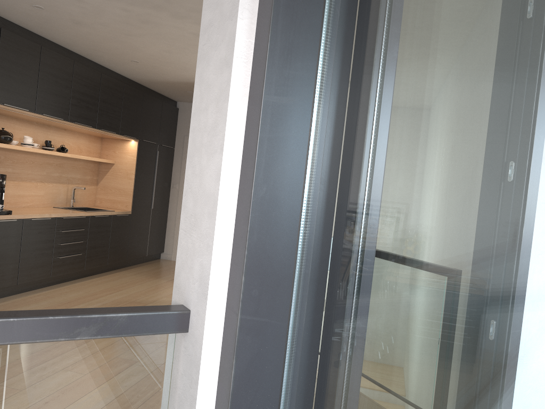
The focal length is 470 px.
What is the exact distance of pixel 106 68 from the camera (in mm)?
6010

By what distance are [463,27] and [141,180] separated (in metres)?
6.78

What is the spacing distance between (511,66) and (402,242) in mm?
296

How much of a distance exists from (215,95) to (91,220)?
17.9 feet

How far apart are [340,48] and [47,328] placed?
776 mm

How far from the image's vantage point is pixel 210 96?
103cm

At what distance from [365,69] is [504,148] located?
1.07ft

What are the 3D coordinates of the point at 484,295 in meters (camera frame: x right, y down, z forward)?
(0.28, 0.12, 0.63)

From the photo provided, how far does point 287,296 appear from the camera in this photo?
99cm

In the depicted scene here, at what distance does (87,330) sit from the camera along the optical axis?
923mm

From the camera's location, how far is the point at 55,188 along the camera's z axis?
6.15 m

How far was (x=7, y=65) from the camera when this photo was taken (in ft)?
14.6

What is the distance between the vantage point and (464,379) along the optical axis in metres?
0.64

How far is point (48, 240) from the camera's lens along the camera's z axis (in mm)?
5264

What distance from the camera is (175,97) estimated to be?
301 inches

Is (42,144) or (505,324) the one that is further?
(42,144)

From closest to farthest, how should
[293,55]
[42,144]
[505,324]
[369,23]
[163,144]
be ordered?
[505,324]
[369,23]
[293,55]
[42,144]
[163,144]

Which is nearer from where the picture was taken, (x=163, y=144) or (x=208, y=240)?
(x=208, y=240)

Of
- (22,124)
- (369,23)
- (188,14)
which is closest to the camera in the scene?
(369,23)

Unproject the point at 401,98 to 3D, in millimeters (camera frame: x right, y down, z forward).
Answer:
(214, -176, 781)

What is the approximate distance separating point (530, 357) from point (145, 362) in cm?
75

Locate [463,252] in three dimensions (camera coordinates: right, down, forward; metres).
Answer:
(0.27, 0.07, 0.66)

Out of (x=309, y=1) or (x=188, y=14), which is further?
(x=188, y=14)
